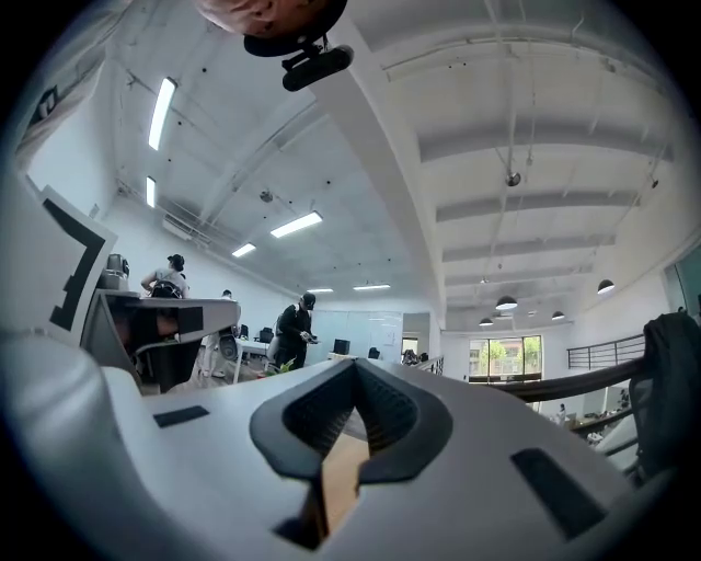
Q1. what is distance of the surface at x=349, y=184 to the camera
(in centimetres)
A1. 285.8

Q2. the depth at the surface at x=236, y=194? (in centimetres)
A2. 286.7

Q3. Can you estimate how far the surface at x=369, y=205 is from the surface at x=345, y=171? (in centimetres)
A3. 91.0

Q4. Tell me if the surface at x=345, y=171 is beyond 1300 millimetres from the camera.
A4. Yes

